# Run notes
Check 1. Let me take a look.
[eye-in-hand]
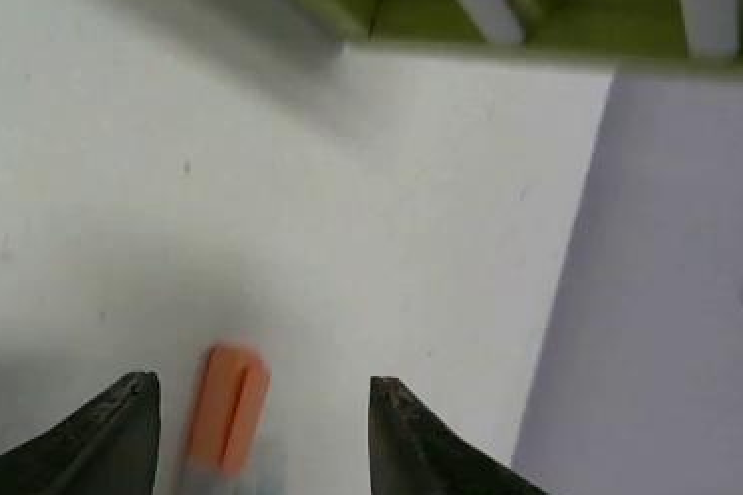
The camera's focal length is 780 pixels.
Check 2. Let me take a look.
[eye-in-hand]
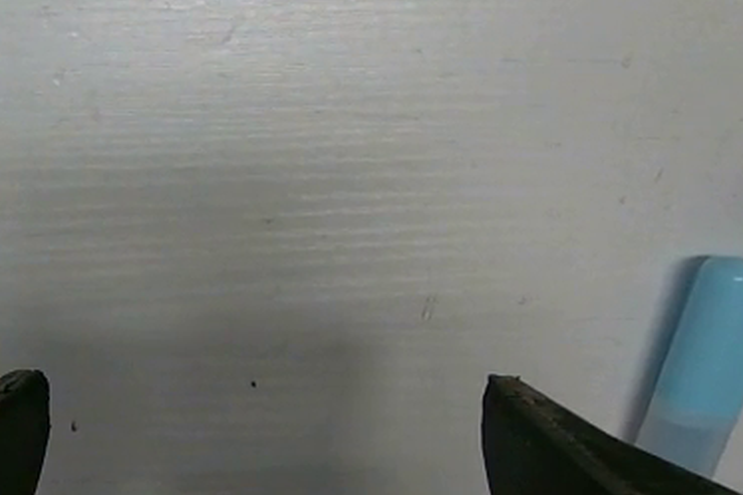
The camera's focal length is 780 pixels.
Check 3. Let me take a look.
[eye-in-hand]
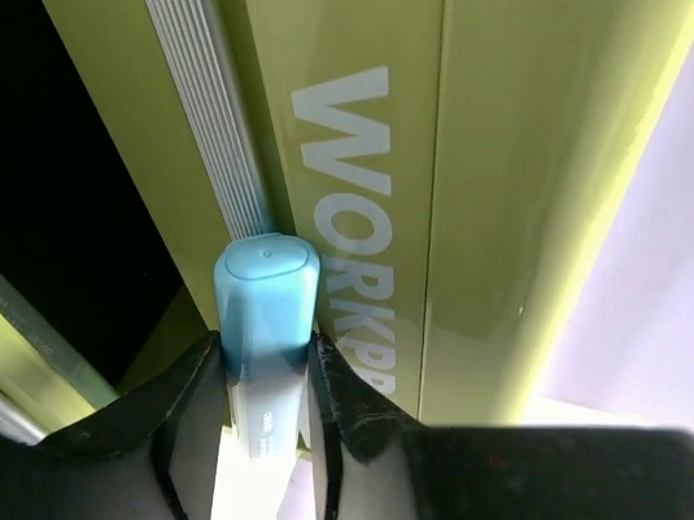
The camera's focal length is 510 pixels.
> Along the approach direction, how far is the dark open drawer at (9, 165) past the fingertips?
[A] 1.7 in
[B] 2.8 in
[B]
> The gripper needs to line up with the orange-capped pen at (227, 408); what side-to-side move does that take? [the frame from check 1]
left by 0.7 in
